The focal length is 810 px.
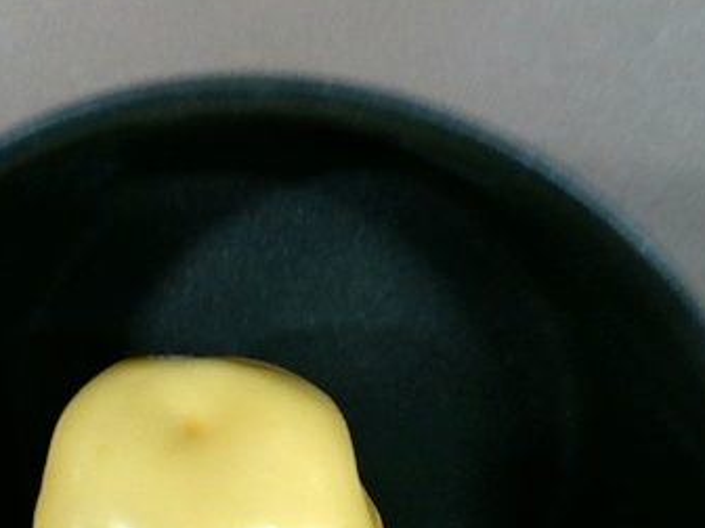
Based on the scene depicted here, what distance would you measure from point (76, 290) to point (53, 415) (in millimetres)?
34

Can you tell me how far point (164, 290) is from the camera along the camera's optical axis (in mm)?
203

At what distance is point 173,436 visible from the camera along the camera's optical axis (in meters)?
0.14

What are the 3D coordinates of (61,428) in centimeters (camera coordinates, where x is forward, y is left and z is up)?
(14.4, 5.3, -3.0)

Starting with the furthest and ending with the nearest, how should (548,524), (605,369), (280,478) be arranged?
(548,524)
(605,369)
(280,478)

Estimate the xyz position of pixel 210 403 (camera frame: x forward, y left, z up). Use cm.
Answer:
(14.3, 2.5, -2.5)

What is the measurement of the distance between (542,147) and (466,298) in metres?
0.04

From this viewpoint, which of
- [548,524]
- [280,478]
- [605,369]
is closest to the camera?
[280,478]

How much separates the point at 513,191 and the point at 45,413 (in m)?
0.13

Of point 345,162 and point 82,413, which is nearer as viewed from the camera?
point 82,413

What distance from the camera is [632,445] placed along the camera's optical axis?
0.590ft

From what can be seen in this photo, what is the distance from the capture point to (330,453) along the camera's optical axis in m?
0.14

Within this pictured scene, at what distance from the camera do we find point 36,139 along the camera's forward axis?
0.392 feet

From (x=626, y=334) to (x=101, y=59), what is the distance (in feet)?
0.46

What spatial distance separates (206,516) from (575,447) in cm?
10.6

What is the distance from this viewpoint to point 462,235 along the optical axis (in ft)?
0.66

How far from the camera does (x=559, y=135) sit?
207mm

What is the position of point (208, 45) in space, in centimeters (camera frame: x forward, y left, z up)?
(20.2, 3.6, 5.5)

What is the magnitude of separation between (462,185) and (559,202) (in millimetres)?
64

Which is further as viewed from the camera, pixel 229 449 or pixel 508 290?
pixel 508 290

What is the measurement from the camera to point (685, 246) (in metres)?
0.21

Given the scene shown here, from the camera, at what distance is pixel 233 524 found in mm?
133

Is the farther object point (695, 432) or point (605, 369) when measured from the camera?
point (605, 369)
